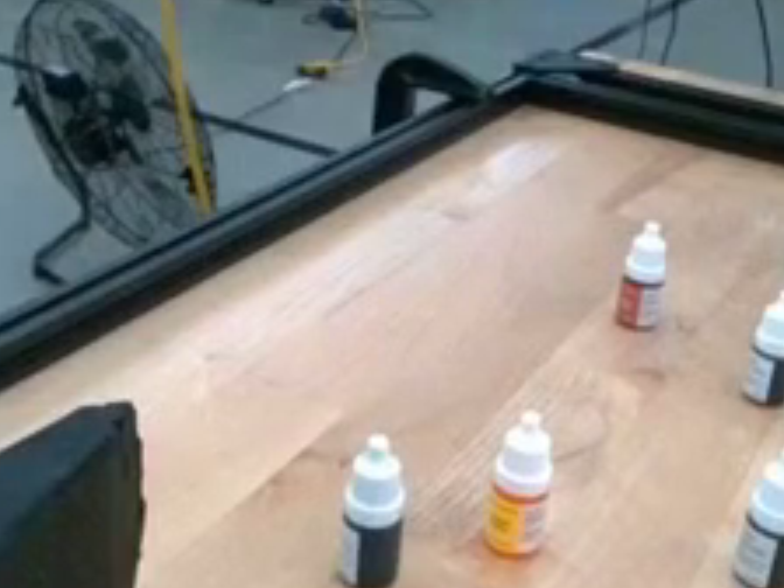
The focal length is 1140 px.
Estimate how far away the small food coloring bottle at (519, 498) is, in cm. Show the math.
True size ≈ 4.8 cm
Edge pixels: (511, 556), (532, 410)
Size in pixels = √((532 - 511)² + (556 - 410)²) = 148 px
Distance = focal length × true size / size in pixels = 1140 × 4.8 / 148 = 37.0 cm
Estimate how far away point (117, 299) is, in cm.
48.8
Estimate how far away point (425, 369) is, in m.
0.476
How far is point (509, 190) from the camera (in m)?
0.664
